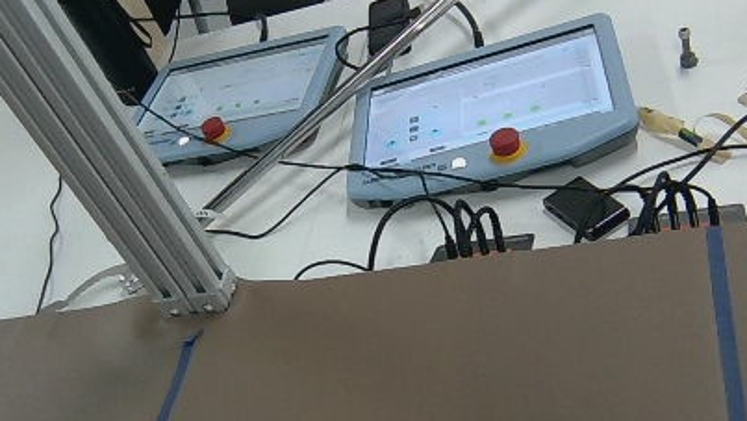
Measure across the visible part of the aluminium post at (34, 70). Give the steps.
Physical span: about 6.3 cm
Opposite edges: (0, 93), (79, 41)
Span in the image = sqrt((79 - 0)^2 + (93 - 41)^2) = 95 px
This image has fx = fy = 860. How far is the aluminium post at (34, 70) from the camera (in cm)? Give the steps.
Depth = focal length * physical span / span in the image = 860 * 6.3 / 95 = 57.0 cm
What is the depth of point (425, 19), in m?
0.999
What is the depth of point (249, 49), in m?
1.183
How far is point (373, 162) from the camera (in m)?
0.910
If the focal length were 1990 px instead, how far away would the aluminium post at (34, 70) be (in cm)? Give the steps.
Depth = focal length * physical span / span in the image = 1990 * 6.3 / 95 = 132.0 cm
